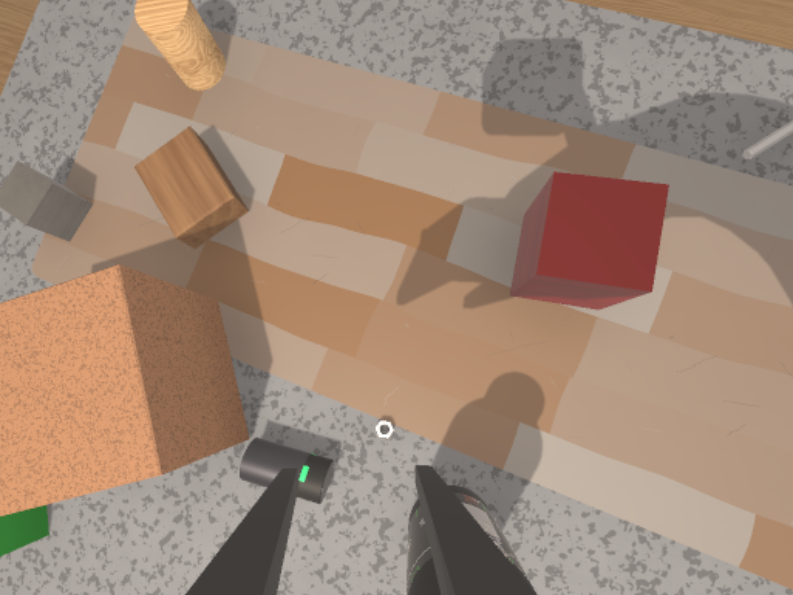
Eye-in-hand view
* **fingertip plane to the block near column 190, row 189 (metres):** 0.157
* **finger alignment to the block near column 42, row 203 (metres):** left: 0.200, up: 0.090
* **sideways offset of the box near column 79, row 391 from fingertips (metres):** left: 0.120
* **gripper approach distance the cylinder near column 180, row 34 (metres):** 0.171
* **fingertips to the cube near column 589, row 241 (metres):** 0.153
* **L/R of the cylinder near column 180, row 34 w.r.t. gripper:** left
